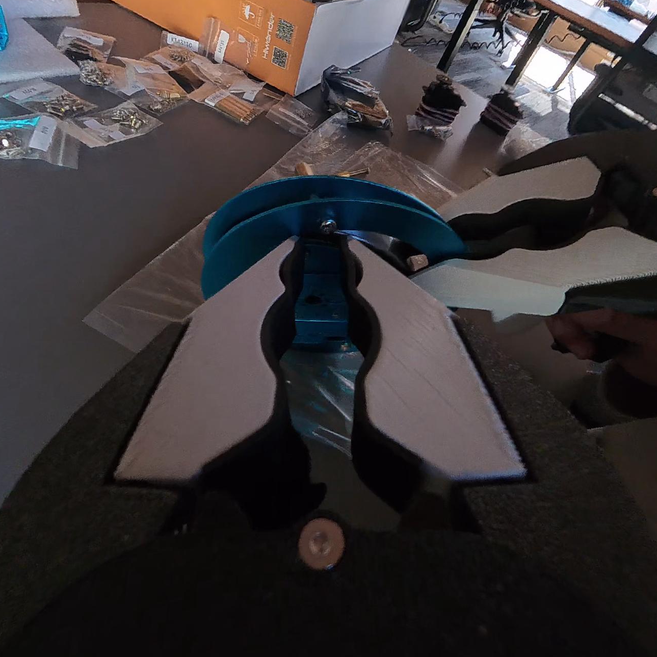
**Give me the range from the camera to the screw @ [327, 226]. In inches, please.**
5.6

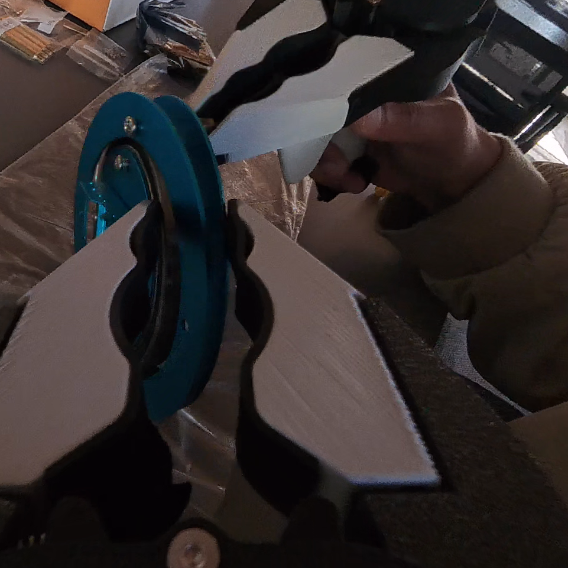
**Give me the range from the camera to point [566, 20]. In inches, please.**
72.4

